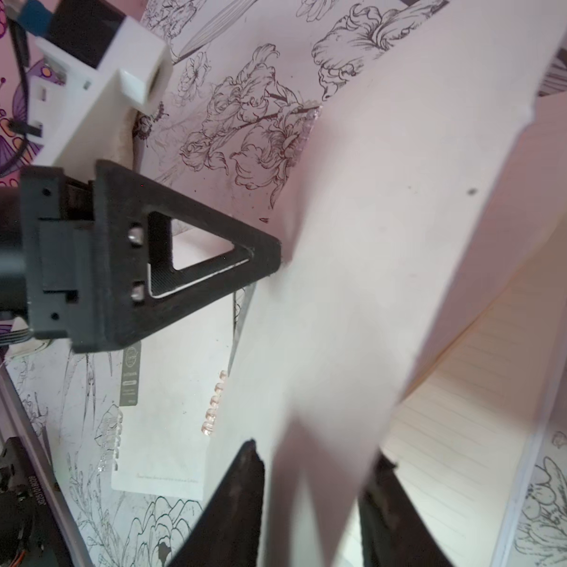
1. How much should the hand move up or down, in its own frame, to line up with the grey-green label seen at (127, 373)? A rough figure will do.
13 centimetres down
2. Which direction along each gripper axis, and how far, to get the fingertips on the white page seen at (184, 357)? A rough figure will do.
11 centimetres left; 10 centimetres down; 16 centimetres forward
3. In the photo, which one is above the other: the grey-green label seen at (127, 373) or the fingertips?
the grey-green label seen at (127, 373)
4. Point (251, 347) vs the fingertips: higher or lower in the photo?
higher
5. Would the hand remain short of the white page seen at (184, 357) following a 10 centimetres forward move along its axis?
yes
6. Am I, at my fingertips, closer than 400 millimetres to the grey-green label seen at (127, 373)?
yes
